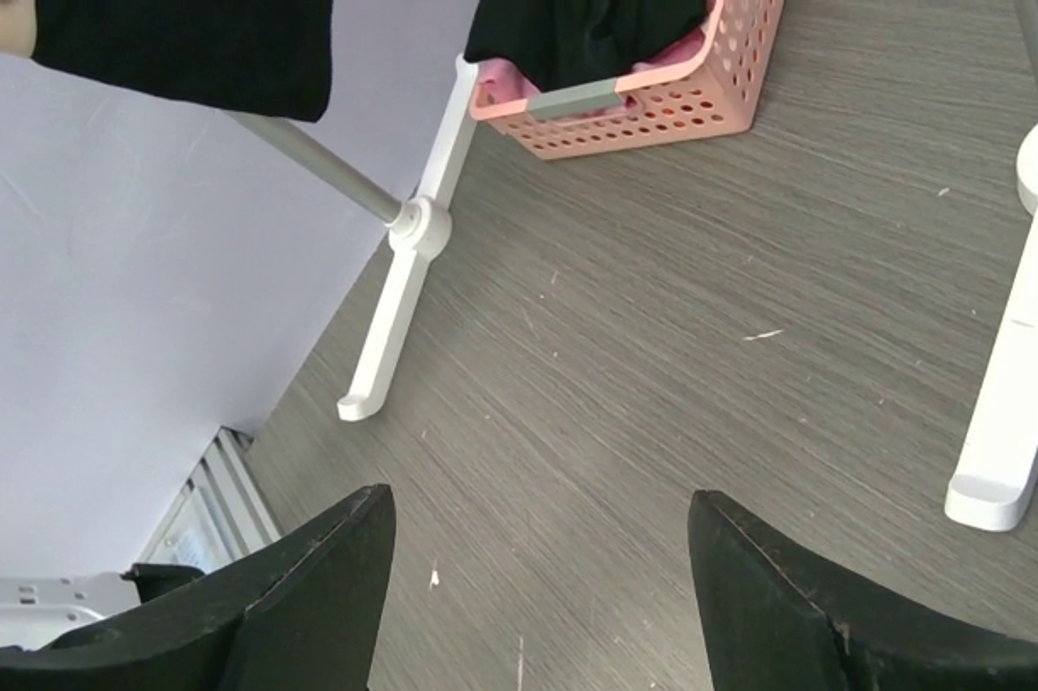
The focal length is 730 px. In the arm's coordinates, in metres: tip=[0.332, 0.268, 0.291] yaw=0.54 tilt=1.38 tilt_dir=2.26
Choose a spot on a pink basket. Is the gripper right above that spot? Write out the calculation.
Pink basket: at (688, 100)
Spot straight below the gripper: (880, 658)
Error right in the picture ≈ -0.038 m
Error up in the picture ≈ 0.345 m
Picture right, in the arm's axes = (cos(yaw), sin(yaw)) = (cos(0.54), sin(0.54)) = (0.858, 0.514)
Picture up, in the arm's axes = (-sin(yaw), cos(yaw)) = (-0.514, 0.858)
Move = error right × picture right + error up × picture up = -0.038 × (0.858, 0.514) + 0.345 × (-0.514, 0.858) = (-0.210, 0.276) m
Target = tip + move = (0.332, 0.268) + (-0.210, 0.276) = (0.122, 0.544) m
Distance to move = √((-0.210)² + 0.276²) = 0.347 m
Lined up (within 0.02 m)? 0.347 ≥ 0.02, so no
